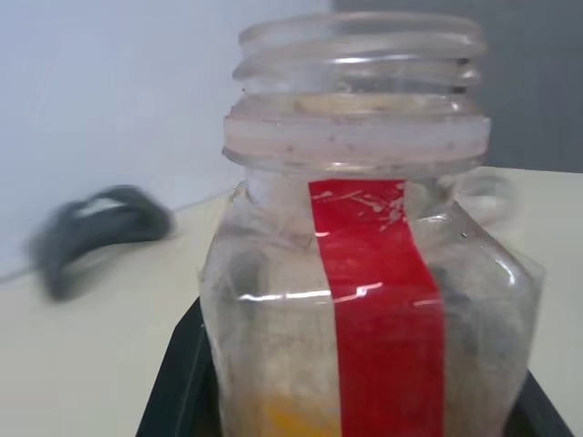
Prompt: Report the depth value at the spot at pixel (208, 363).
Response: Somewhere near 2.8 inches.

